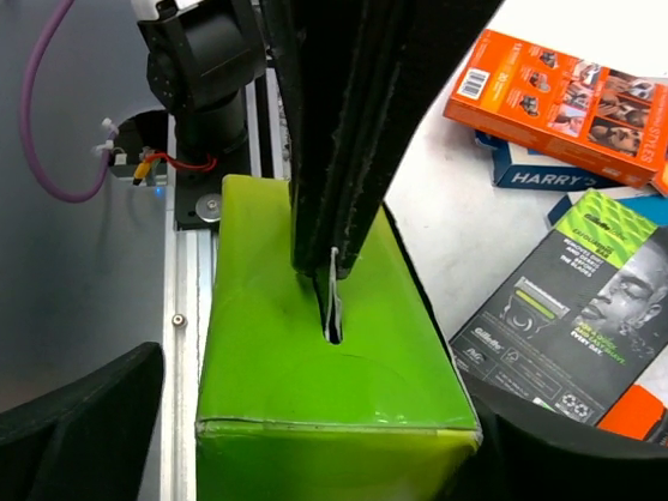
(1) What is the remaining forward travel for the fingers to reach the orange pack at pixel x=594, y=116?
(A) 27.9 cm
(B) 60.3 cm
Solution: A
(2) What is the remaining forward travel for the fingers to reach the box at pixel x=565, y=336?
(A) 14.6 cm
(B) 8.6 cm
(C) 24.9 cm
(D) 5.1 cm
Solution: B
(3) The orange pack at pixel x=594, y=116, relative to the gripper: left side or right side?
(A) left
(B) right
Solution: B
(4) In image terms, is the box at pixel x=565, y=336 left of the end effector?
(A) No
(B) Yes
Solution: A
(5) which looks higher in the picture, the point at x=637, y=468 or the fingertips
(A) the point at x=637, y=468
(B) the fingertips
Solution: B
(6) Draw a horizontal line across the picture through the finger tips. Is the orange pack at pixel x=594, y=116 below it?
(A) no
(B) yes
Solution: A
